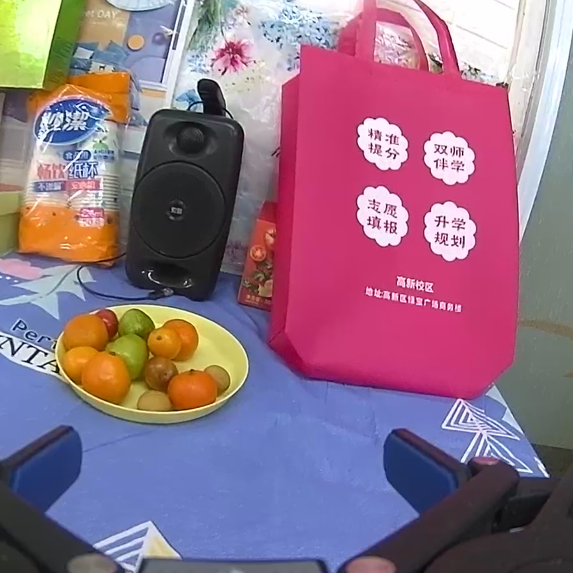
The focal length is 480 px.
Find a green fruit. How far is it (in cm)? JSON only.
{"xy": [131, 347], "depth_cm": 41.6}
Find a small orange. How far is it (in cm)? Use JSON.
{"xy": [106, 376], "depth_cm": 37.4}
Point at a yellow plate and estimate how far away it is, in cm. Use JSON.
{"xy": [216, 347], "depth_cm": 50.0}
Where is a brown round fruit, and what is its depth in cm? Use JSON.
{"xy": [159, 370], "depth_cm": 41.0}
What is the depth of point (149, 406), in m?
0.378
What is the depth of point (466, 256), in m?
0.517
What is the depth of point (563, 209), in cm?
63.0
